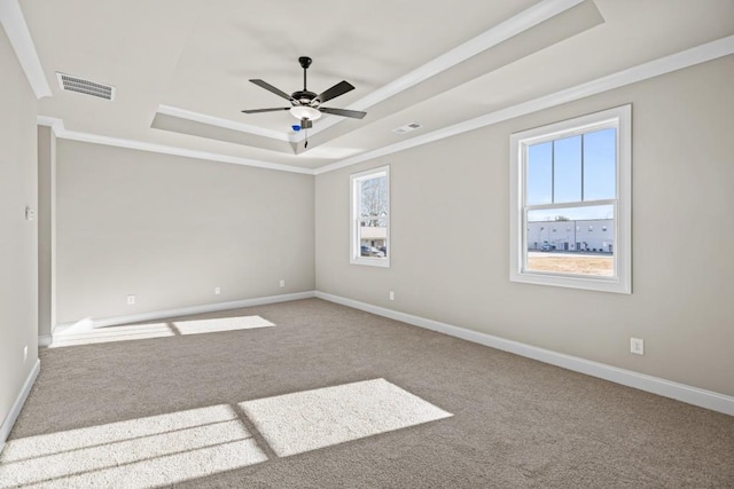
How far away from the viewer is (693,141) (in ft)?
8.96

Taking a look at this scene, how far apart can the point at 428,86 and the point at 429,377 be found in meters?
2.75

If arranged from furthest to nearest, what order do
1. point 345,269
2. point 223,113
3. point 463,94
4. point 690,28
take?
1. point 345,269
2. point 223,113
3. point 463,94
4. point 690,28

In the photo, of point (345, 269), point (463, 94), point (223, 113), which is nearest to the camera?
point (463, 94)

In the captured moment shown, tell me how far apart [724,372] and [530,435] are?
1.58 meters

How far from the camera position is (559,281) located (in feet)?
11.6

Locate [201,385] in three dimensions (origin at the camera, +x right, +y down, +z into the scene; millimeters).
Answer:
(-1391, 1184, 3074)

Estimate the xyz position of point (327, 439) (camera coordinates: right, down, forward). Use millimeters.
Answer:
(-245, 1209, 2271)

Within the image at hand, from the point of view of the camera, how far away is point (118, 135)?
15.8 feet

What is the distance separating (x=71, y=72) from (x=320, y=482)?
3636 millimetres

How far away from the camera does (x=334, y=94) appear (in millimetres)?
3188

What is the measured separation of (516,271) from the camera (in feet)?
12.8

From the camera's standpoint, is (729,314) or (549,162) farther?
(549,162)

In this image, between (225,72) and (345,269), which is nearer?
(225,72)

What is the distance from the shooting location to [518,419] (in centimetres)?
250

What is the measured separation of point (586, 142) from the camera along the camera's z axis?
11.2 ft

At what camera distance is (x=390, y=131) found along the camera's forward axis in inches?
183

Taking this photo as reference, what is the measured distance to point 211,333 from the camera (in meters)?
4.63

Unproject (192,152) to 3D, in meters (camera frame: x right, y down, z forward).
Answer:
(-2.70, -1.41, 5.64)

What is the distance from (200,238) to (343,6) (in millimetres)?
4336

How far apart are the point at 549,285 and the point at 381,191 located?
3065 mm

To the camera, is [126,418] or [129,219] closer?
[126,418]

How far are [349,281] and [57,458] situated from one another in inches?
181
